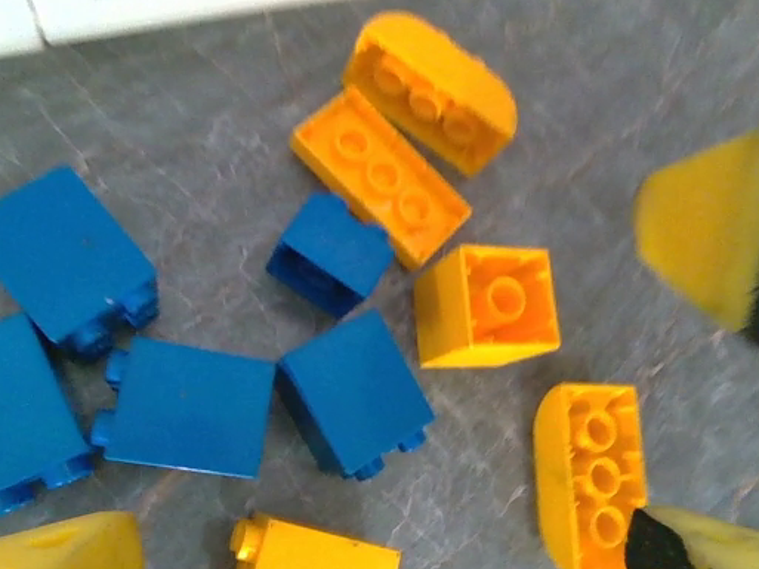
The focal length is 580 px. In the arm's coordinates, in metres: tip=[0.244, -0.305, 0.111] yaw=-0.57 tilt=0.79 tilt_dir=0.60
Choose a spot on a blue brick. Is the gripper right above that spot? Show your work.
Blue brick: at (48, 240)
Going straight down, the gripper lands at: (289, 515)
Gap right in the image: about -0.065 m
Gap up in the image: about 0.069 m
Image right, in the arm's axes = (cos(yaw), sin(yaw)) = (cos(-0.57), sin(-0.57)) = (0.842, -0.540)
Image up, in the arm's axes = (-sin(yaw), cos(yaw)) = (0.540, 0.842)
Move = gap right * image right + gap up * image up = -0.065 * (0.842, -0.540) + 0.069 * (0.540, 0.842) = (-0.017, 0.093) m
Target = tip + move = (0.244, -0.305) + (-0.017, 0.093) = (0.227, -0.212) m
Length of the move = sqrt((-0.017)^2 + 0.093^2) = 0.095 m
Lined up (within 0.02 m)? 0.095 >= 0.02, so no
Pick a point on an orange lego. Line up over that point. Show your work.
Orange lego: at (346, 144)
Going straight down, the gripper lands at: (289, 515)
Gap right in the image: about 0.022 m
Gap up in the image: about 0.126 m
Image right, in the arm's axes = (cos(yaw), sin(yaw)) = (cos(-0.57), sin(-0.57)) = (0.842, -0.540)
Image up, in the arm's axes = (-sin(yaw), cos(yaw)) = (0.540, 0.842)
Move = gap right * image right + gap up * image up = 0.022 * (0.842, -0.540) + 0.126 * (0.540, 0.842) = (0.087, 0.094) m
Target = tip + move = (0.244, -0.305) + (0.087, 0.094) = (0.331, -0.211) m
Length of the move = sqrt(0.087^2 + 0.094^2) = 0.128 m
Lined up before the move (within 0.02 m)? 0.128 >= 0.02, so no
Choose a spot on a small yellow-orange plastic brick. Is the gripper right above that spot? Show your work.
Small yellow-orange plastic brick: at (588, 426)
Going straight down, the gripper lands at: (289, 515)
Gap right in the image: about 0.110 m
Gap up in the image: about 0.027 m
Image right, in the arm's axes = (cos(yaw), sin(yaw)) = (cos(-0.57), sin(-0.57)) = (0.842, -0.540)
Image up, in the arm's axes = (-sin(yaw), cos(yaw)) = (0.540, 0.842)
Move = gap right * image right + gap up * image up = 0.110 * (0.842, -0.540) + 0.027 * (0.540, 0.842) = (0.107, -0.037) m
Target = tip + move = (0.244, -0.305) + (0.107, -0.037) = (0.351, -0.342) m
Length of the move = sqrt(0.107^2 + (-0.037)^2) = 0.113 m
Lined up (within 0.02 m)? 0.113 >= 0.02, so no
